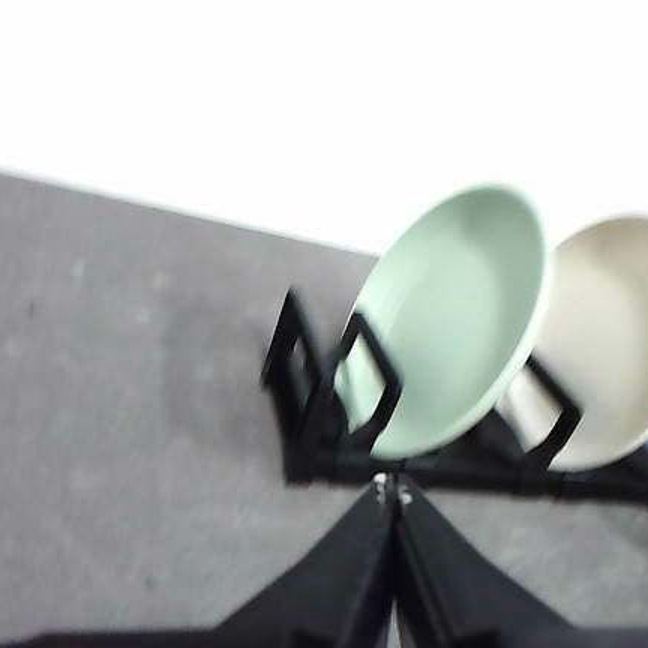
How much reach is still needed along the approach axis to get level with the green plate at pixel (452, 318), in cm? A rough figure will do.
35 cm

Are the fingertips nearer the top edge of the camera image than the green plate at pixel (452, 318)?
no

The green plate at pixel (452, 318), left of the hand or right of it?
right

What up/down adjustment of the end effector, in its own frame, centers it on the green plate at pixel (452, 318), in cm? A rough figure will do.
down: 7 cm

